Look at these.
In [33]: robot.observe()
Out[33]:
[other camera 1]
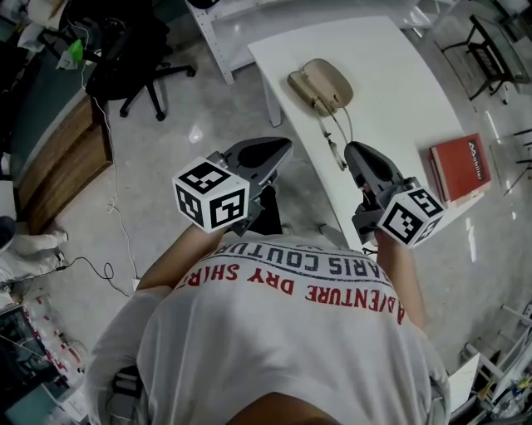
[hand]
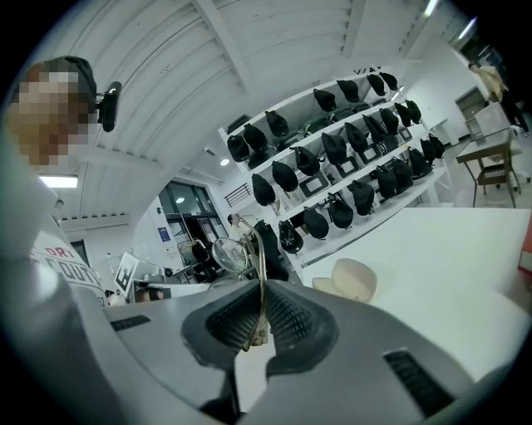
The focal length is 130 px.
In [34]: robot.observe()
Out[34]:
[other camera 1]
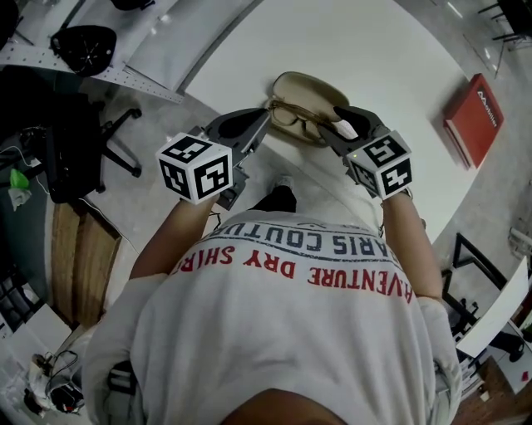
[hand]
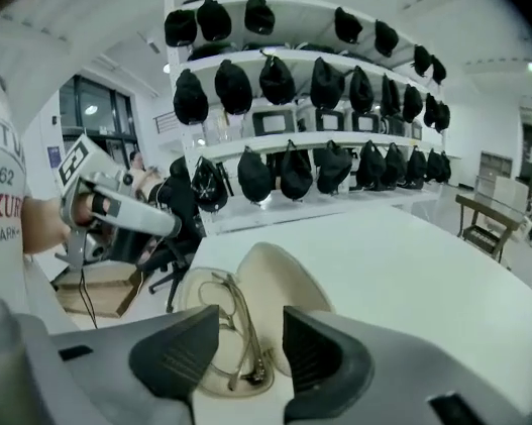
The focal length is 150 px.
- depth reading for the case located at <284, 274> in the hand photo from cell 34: 17 cm
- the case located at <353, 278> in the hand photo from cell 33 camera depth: 27 cm
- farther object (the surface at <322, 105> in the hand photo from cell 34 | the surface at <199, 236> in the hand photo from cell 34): the surface at <199, 236> in the hand photo from cell 34
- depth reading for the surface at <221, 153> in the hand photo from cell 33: 492 cm
